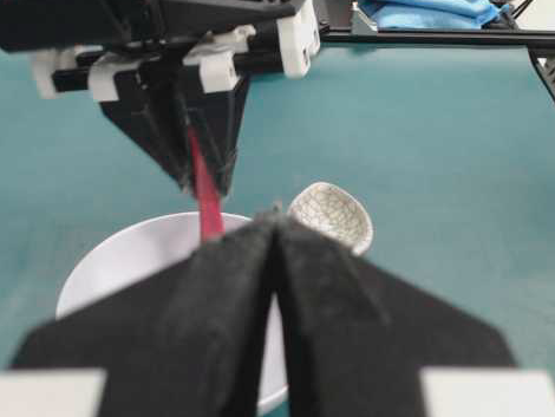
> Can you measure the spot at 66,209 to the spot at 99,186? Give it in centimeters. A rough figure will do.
4 centimeters
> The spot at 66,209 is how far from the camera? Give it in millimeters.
578 millimeters
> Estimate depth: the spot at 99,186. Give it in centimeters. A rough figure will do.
60 centimeters
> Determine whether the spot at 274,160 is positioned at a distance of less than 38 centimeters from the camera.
No
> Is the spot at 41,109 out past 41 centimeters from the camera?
Yes
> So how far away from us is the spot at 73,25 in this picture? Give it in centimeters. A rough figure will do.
26 centimeters
